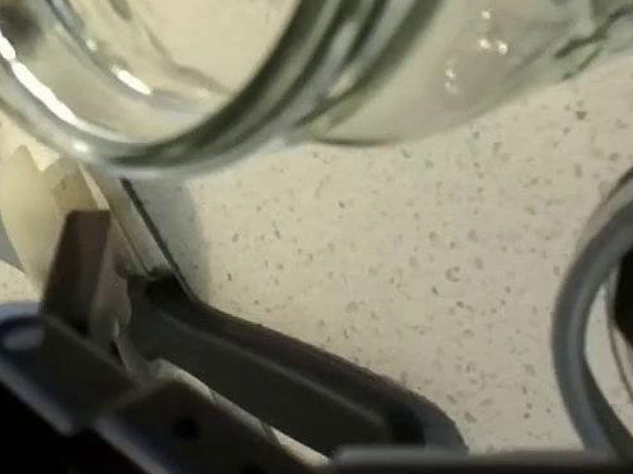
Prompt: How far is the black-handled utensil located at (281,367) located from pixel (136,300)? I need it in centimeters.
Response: 8

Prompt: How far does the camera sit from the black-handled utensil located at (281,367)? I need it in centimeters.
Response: 33

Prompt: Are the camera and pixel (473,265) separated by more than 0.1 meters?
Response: Yes.

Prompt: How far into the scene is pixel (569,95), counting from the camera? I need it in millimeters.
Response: 257

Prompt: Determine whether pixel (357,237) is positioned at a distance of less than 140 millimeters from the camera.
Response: No.

